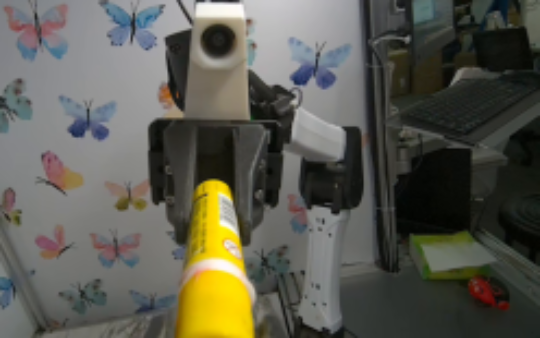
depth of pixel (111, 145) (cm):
70.9
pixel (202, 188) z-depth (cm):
15.5
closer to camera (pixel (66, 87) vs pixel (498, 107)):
pixel (66, 87)
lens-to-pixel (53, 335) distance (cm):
75.9
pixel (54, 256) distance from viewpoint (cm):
78.5
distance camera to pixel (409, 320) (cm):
75.5
